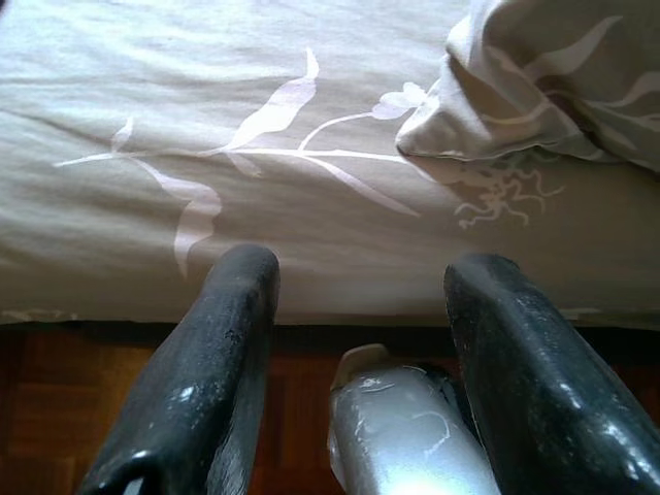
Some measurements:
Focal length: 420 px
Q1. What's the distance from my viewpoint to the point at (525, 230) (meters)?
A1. The point at (525, 230) has a depth from the camera of 0.218 m.

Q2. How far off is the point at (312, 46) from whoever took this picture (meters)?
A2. The point at (312, 46) has a depth from the camera of 0.236 m.

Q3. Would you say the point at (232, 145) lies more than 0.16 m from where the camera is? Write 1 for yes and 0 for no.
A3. 1

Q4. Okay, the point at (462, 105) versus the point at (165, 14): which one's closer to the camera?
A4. Of the point at (462, 105) and the point at (165, 14), the camera is closer to the point at (462, 105).

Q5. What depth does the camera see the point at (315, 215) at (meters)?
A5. From where the picture was taken, the point at (315, 215) is about 0.221 m away.

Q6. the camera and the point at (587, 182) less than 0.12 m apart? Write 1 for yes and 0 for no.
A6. 0

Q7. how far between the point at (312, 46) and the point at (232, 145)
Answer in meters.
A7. The Euclidean distance from the point at (312, 46) to the point at (232, 145) measures 0.074 m.

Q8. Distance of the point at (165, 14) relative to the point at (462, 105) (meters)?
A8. A string stretched from the point at (462, 105) to the point at (165, 14) would measure 0.184 m.

